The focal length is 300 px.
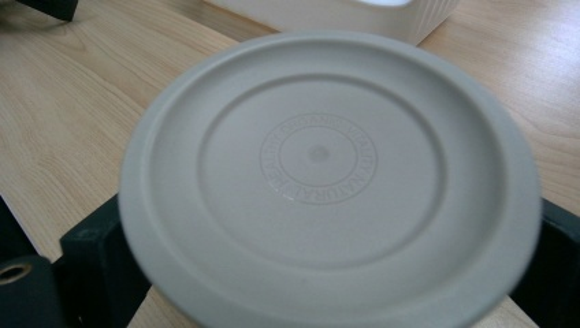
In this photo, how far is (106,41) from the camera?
0.839 ft

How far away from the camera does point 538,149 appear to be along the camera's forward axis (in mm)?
162

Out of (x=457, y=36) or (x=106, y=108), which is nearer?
(x=106, y=108)

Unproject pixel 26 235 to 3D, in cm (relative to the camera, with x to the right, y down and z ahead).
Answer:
(-13.1, 3.6, 14.7)

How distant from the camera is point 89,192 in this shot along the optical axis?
159 millimetres

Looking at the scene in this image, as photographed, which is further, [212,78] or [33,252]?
[33,252]

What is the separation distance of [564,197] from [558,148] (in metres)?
0.033

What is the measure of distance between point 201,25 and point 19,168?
174 mm

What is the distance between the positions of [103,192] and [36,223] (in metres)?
0.033

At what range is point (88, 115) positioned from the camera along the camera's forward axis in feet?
0.647

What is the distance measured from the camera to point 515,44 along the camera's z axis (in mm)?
222

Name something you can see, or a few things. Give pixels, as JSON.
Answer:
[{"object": "container", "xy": [328, 170]}]

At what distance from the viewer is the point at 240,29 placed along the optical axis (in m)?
0.255

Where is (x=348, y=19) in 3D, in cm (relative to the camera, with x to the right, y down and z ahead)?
(3.6, -8.8, 18.1)

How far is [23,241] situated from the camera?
145 mm

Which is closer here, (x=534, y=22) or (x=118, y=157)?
(x=118, y=157)

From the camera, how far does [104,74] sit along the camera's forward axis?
0.225 metres

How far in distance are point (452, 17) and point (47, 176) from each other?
1.039 feet
